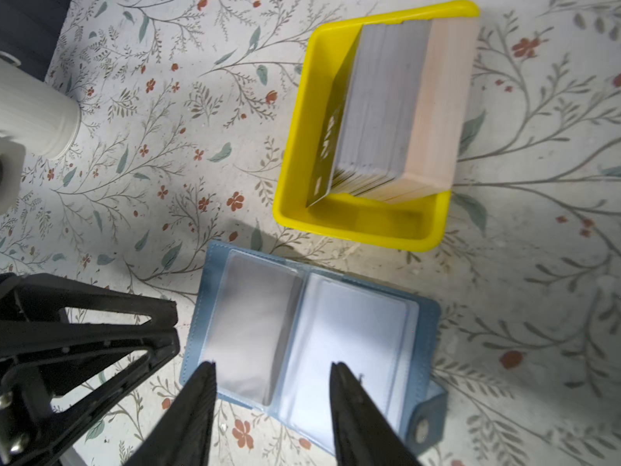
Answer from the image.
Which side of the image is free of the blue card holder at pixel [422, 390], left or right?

Left

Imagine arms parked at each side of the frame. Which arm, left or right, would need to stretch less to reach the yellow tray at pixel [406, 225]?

Right

